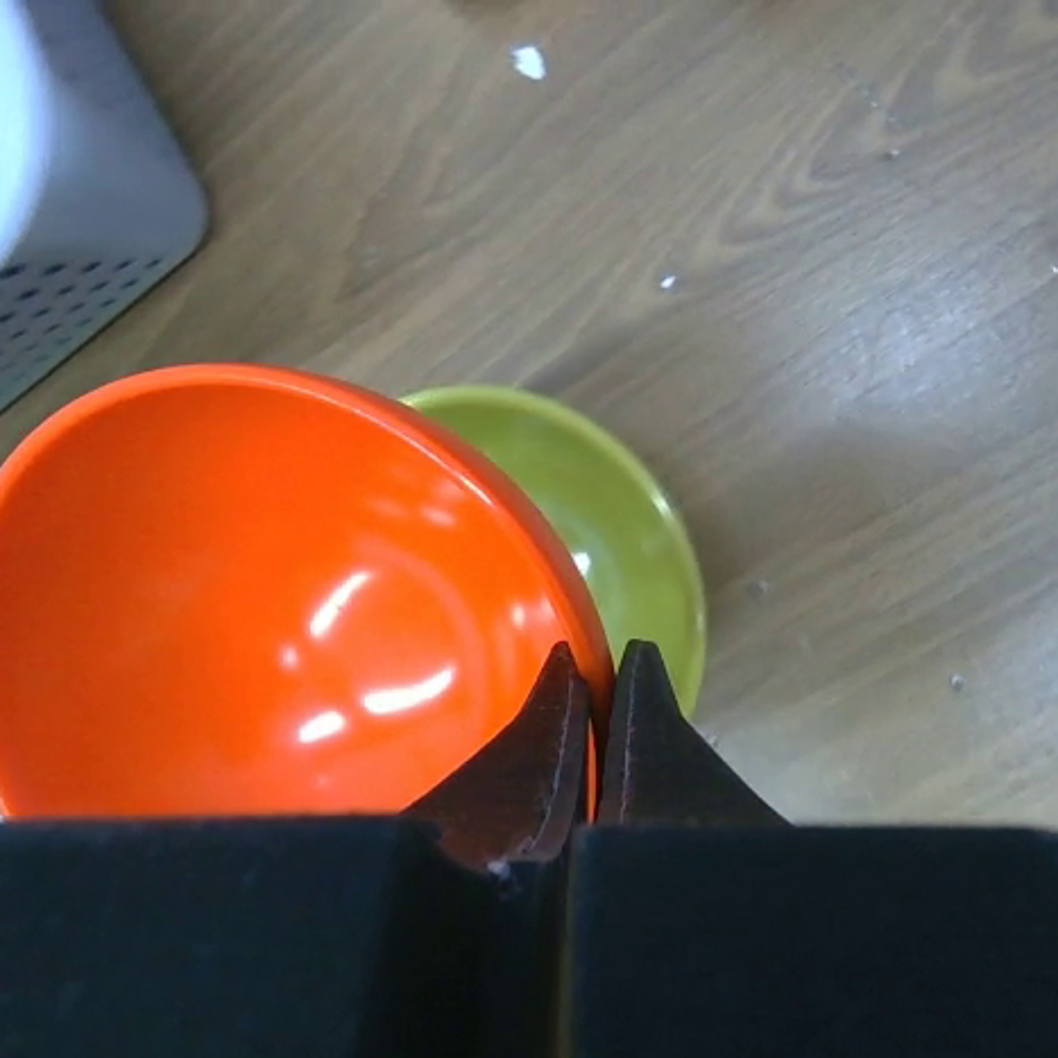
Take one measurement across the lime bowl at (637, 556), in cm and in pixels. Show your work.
Actual size ≈ 9.2 cm
Opposite edges: (488, 388), (703, 654)
Size in the image = √((703 - 488)² + (654 - 388)²) = 342 px
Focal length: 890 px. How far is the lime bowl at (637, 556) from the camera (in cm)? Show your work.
Distance from the camera = focal length · actual size / size in the image = 890 · 9.2 / 342 = 23.9 cm
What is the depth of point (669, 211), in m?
0.246
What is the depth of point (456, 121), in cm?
25.7
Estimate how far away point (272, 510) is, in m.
0.160
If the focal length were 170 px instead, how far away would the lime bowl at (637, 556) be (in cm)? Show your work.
Distance from the camera = focal length · actual size / size in the image = 170 · 9.2 / 342 = 4.6 cm
